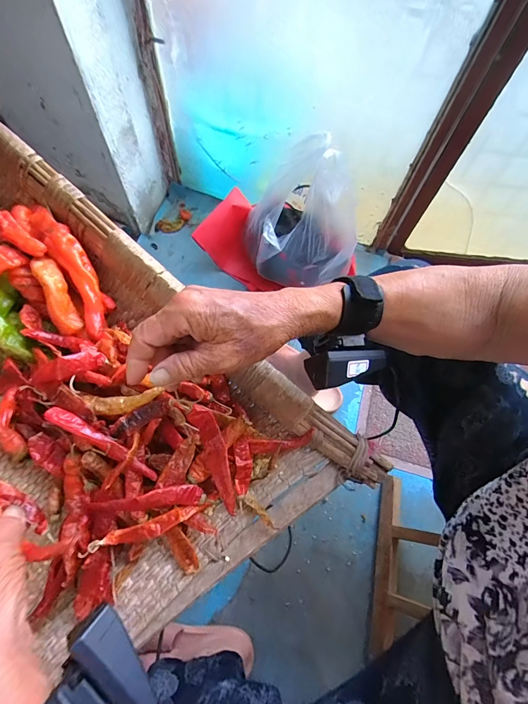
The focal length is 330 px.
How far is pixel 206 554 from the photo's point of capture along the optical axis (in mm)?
301

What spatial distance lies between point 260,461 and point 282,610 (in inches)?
17.69

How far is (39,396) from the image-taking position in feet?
1.022

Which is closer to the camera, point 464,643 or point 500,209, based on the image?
point 464,643

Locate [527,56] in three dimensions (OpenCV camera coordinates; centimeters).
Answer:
(37.1, -41.5, 46.4)

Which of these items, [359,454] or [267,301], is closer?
[267,301]

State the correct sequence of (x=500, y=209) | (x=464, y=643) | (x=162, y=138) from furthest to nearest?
1. (x=162, y=138)
2. (x=500, y=209)
3. (x=464, y=643)

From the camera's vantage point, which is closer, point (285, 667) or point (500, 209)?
point (285, 667)

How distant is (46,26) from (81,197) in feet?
1.491

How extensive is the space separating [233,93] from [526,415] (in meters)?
0.921

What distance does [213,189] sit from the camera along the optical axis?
1008 millimetres

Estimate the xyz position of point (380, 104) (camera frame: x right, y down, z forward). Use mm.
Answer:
(273, -583, 777)

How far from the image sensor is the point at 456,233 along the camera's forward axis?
0.870m

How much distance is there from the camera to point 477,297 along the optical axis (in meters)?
0.274

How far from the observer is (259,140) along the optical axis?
0.828 metres

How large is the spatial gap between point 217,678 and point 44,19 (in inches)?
37.83

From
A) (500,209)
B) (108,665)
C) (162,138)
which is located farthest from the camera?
(162,138)

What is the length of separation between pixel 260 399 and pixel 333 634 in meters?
0.539

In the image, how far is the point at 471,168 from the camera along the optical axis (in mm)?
665

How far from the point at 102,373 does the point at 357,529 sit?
0.595 meters

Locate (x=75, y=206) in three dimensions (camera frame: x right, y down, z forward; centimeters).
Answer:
(-19.8, -15.3, 34.8)

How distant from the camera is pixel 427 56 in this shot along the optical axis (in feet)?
1.946

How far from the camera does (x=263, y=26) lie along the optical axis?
2.259 ft
